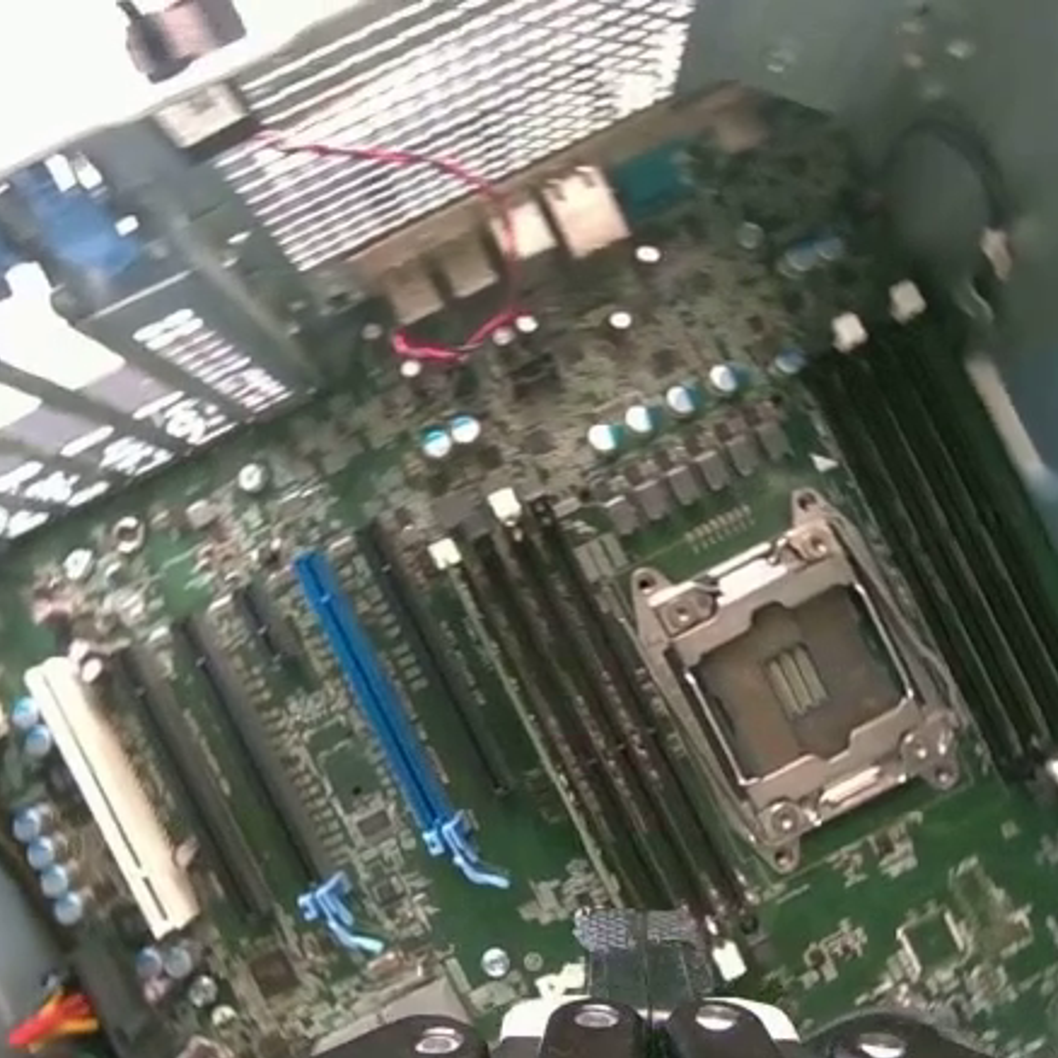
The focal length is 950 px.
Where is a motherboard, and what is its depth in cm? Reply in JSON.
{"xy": [667, 602], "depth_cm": 29.2}
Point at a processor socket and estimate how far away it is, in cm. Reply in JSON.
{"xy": [786, 653], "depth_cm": 29.7}
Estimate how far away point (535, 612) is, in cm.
29.5
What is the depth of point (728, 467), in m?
0.297
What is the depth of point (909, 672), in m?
0.297
